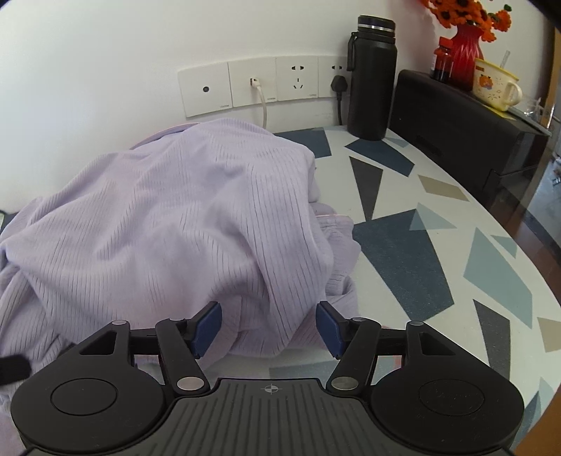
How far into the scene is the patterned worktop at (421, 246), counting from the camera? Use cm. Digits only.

28.9

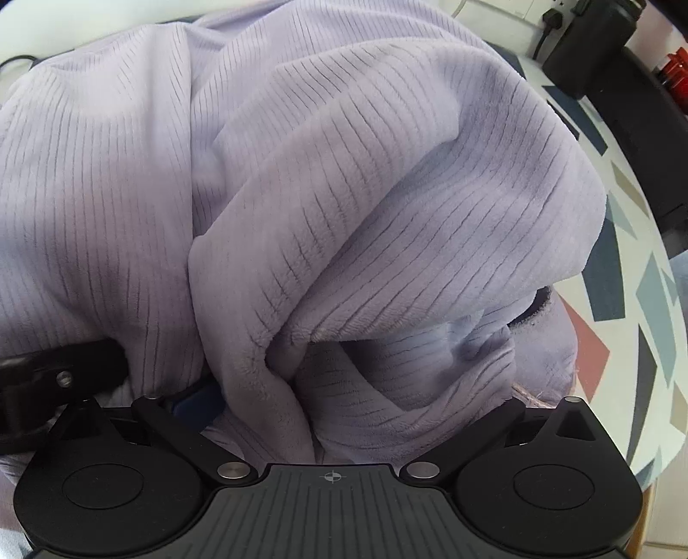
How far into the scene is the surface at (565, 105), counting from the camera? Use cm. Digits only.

31.2

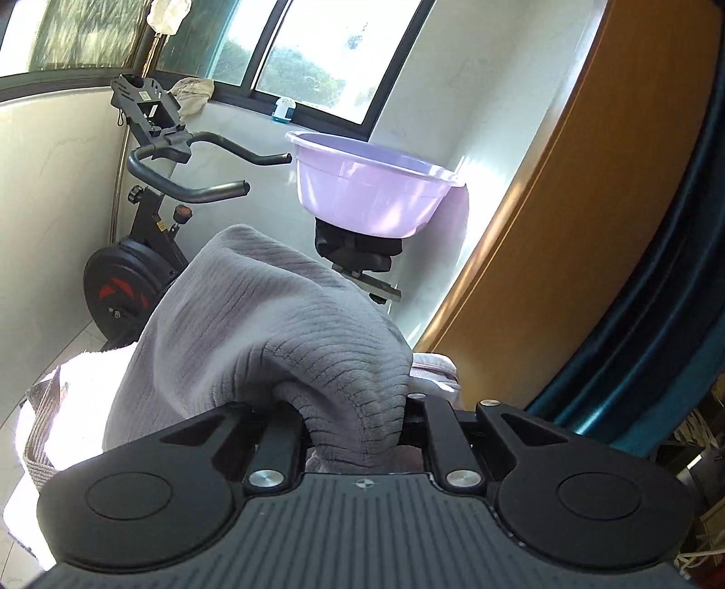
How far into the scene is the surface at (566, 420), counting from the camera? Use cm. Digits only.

61.4

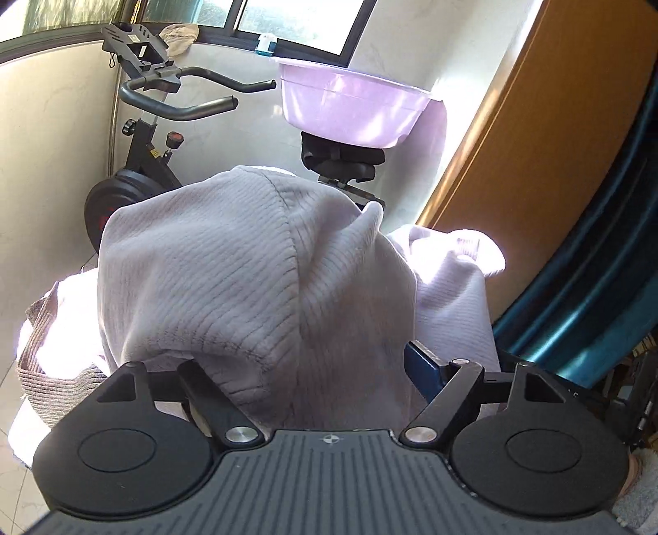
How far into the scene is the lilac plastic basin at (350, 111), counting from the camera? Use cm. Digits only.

59.3

